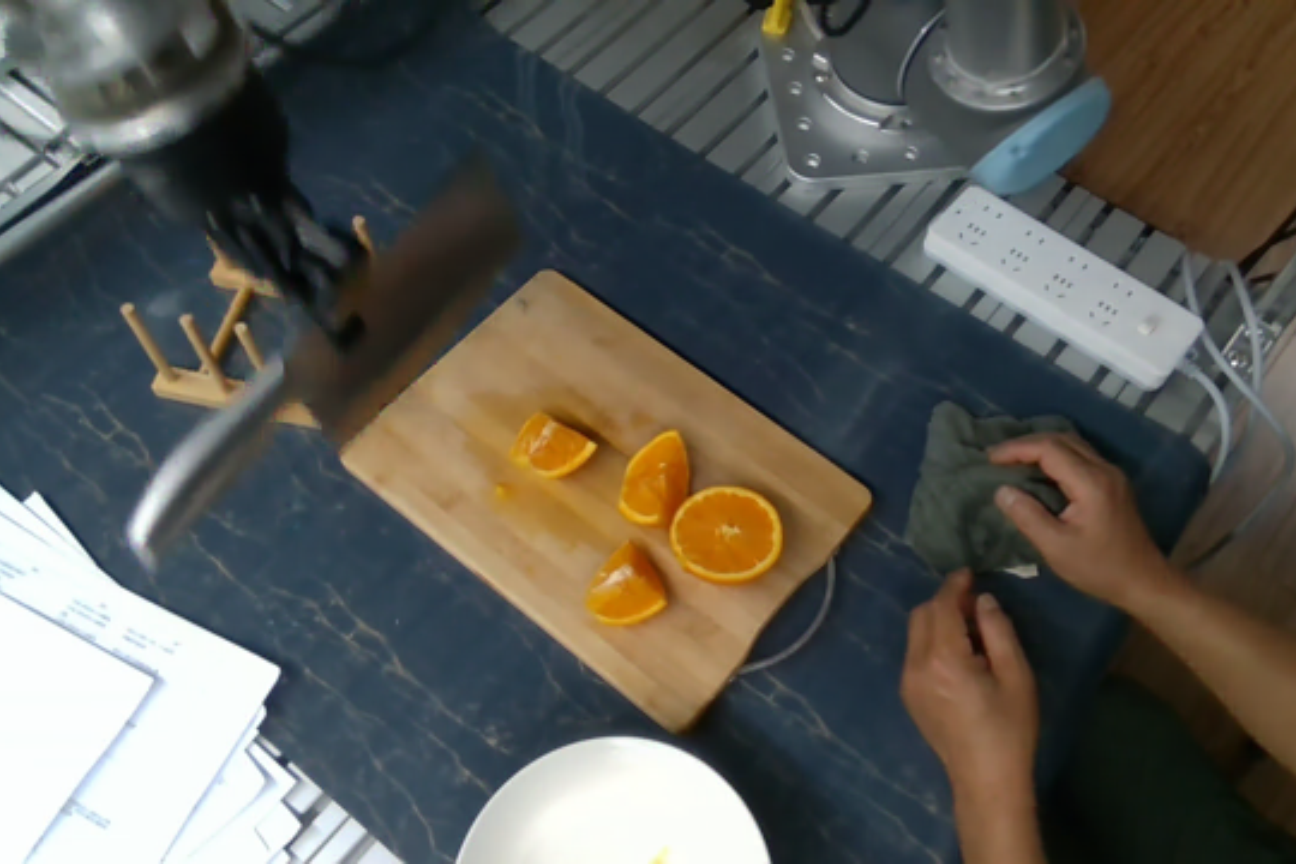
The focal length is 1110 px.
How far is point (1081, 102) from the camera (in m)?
0.833
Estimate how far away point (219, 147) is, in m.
0.480
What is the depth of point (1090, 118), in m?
0.870
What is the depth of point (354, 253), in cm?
52.9
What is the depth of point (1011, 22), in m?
0.749
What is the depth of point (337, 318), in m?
0.592
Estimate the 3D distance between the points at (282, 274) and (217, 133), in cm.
9.0
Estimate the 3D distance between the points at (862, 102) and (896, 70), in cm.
7.5
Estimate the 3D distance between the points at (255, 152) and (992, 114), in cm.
56.0
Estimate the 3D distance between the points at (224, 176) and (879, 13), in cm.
61.5
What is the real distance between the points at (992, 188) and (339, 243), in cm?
57.0
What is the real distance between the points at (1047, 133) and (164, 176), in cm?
63.2
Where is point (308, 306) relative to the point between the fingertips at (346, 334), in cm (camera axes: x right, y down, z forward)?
-0.8, -1.1, -4.3
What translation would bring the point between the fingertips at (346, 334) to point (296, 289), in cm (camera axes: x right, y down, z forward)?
-1.0, -1.9, -5.3
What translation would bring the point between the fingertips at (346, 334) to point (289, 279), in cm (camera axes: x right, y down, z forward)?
-1.1, -2.2, -6.2
